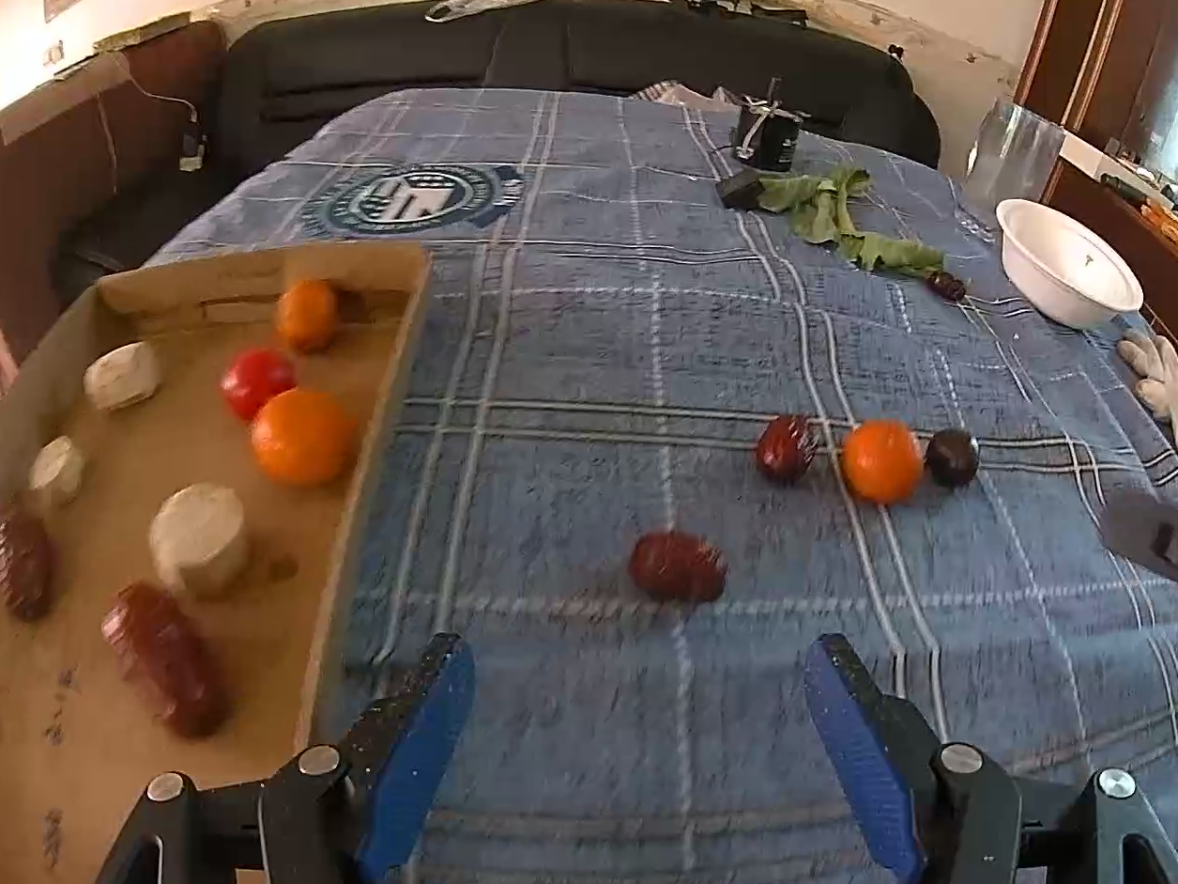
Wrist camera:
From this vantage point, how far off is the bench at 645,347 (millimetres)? 252mm.
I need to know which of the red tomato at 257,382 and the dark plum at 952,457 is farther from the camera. The dark plum.
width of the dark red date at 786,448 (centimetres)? 2.2cm.
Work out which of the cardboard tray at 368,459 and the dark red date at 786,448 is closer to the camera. The cardboard tray.
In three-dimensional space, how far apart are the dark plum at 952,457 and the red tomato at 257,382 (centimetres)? 27.6cm.
